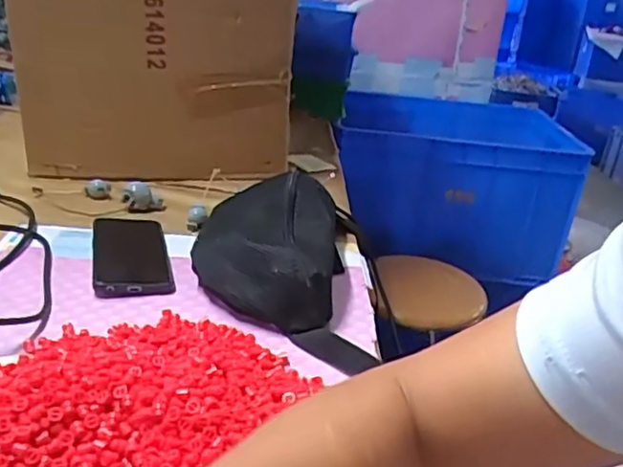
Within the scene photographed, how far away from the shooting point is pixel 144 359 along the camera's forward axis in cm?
48.2

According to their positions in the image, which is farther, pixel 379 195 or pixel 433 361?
pixel 379 195

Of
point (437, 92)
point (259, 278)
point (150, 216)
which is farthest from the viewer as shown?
point (437, 92)

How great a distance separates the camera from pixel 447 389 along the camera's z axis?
298mm

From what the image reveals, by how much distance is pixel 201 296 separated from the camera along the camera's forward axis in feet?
2.114

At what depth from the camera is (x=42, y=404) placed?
0.427 m

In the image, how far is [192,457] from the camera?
40.3 centimetres

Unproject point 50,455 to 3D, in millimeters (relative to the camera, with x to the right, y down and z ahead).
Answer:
(-167, 142, 408)

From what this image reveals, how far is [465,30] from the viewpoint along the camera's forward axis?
217.7 centimetres

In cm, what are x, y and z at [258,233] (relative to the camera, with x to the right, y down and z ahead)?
(-5.6, -0.1, 68.0)

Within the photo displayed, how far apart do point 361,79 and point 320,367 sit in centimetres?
182.8

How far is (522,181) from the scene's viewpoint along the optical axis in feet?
5.294

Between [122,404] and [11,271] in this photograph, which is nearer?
[122,404]

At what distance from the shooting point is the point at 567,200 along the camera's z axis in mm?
1625

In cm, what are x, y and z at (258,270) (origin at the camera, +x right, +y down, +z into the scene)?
(-5.0, 3.5, 60.5)

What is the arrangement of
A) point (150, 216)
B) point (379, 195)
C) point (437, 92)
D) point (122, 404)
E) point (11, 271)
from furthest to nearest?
point (437, 92) → point (379, 195) → point (150, 216) → point (11, 271) → point (122, 404)

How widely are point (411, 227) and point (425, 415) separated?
1.253m

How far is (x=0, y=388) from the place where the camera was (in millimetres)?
442

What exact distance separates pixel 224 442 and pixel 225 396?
4.6 centimetres

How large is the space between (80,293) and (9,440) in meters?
0.253

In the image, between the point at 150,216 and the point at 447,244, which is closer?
the point at 150,216

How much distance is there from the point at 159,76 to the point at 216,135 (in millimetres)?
129

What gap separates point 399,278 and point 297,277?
94.6 centimetres
